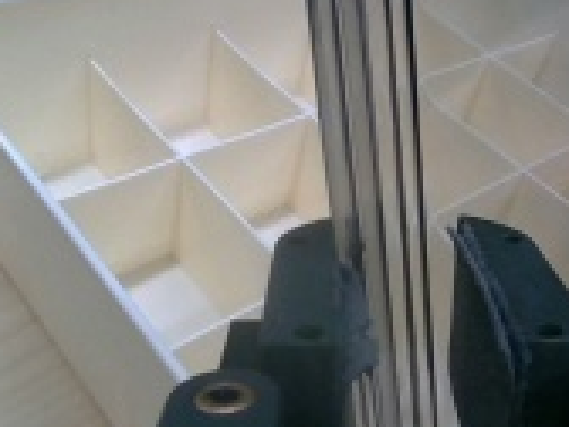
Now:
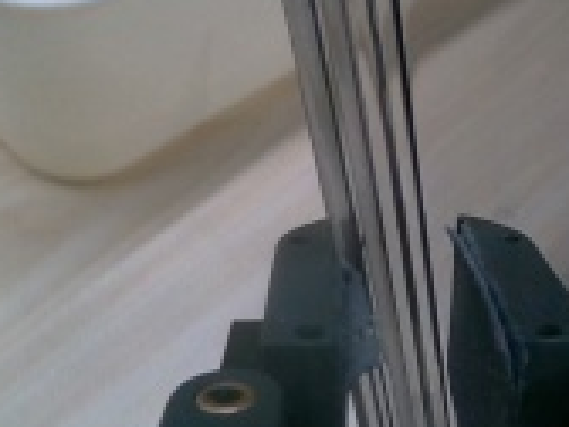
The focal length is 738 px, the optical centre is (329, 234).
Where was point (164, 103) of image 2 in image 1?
out of view
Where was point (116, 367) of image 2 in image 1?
out of view
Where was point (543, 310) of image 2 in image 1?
on the gripper
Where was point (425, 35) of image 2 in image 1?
out of view
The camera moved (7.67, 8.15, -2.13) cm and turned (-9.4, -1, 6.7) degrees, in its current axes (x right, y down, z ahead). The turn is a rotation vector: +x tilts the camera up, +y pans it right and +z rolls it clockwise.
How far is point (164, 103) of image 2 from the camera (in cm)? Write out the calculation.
Match in image 1: out of view, so can't triangulate
Depth ≈ 23.1 cm
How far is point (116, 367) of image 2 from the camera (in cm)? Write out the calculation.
Match in image 1: out of view, so can't triangulate
Depth ≈ 20.6 cm
